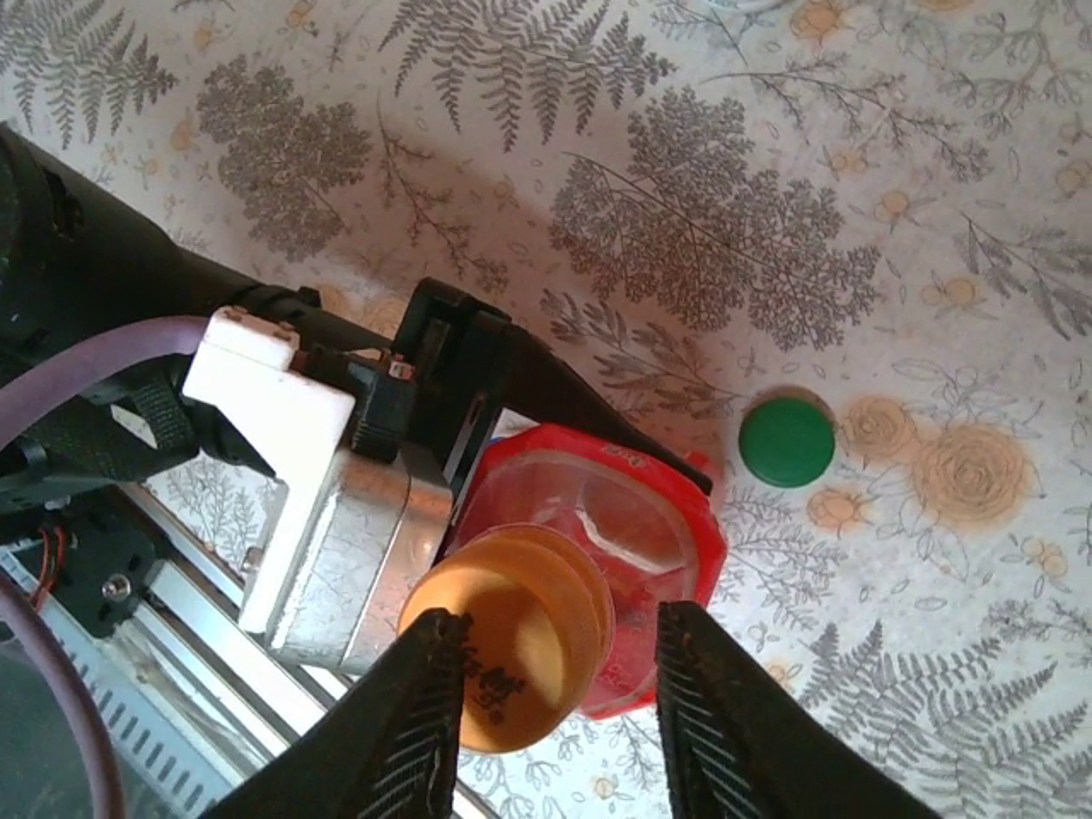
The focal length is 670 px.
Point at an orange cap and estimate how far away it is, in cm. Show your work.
Pixel: (512, 635)
Opposite edges: (466, 544), (565, 718)
Size in the image = sqrt((565 - 466)^2 + (718 - 544)^2) = 200 px
Physical size ≈ 2.9 cm
Distance = focal length * physical size / size in the image = 670 * 2.9 / 200 = 9.7 cm
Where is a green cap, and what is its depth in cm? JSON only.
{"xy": [787, 439], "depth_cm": 29.0}
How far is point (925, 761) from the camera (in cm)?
27.9
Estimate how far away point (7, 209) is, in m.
0.126
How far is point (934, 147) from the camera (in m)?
0.285
